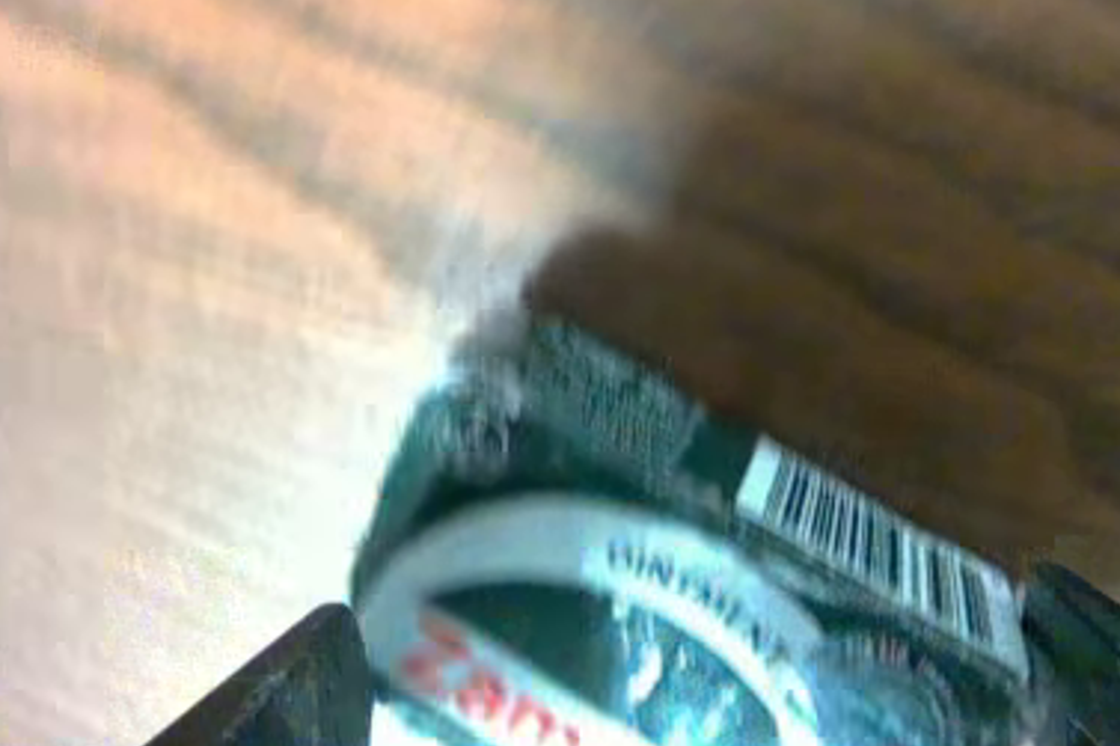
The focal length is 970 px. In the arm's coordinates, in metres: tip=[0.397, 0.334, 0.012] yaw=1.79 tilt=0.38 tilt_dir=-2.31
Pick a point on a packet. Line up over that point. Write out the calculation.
Packet: at (675, 649)
Spot straight below the gripper: (663, 669)
Error right in the picture ≈ 0.004 m
Error up in the picture ≈ 0.007 m
Picture right, in the arm's axes = (cos(yaw), sin(yaw)) = (cos(1.79), sin(1.79)) = (-0.217, 0.976)
Picture up, in the arm's axes = (-sin(yaw), cos(yaw)) = (-0.976, -0.217)
Move = error right · picture right + error up · picture up = 0.004 · (-0.217, 0.976) + 0.007 · (-0.976, -0.217) = (-0.008, 0.002) m
New position = tip + move = (0.397, 0.334) + (-0.008, 0.002) = (0.389, 0.336) m
Length of the move = √((-0.008)² + 0.002²) = 0.008 m
Lined up before the move (within 0.02 m)? 0.008 < 0.02, so yes
